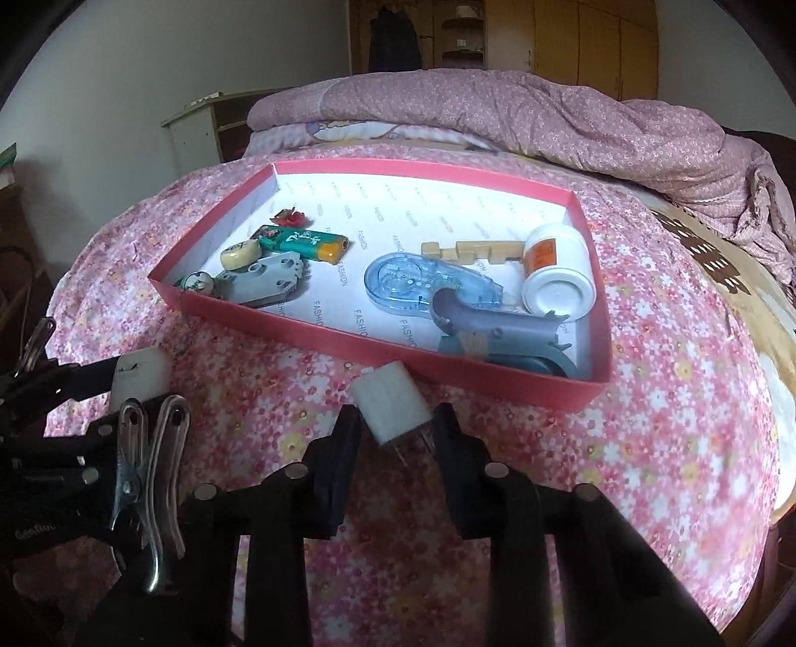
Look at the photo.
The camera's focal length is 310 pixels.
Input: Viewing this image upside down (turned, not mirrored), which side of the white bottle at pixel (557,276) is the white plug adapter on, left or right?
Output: Right.
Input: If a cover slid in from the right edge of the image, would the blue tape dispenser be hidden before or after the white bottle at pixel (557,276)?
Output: After.
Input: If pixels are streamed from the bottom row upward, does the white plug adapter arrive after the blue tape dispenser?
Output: No.
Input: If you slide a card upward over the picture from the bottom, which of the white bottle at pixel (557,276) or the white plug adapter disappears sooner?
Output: The white plug adapter.
